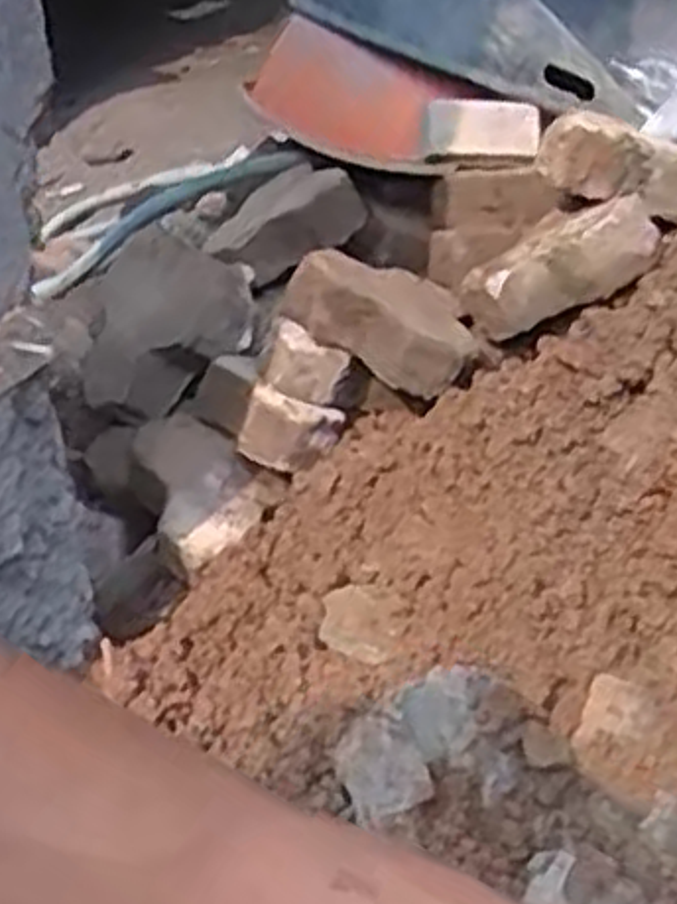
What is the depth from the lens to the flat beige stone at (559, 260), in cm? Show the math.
Edges: (463, 310), (658, 227)
Actual size parallel to the image plane ≈ 18.8 cm
Size in pixels = √((658 − 463)² + (310 − 227)²) = 212 px
Focal length ≈ 1230 px
Distance = focal length × actual size ÷ size in pixels = 1230 × 18.8 ÷ 212 = 109.1 cm
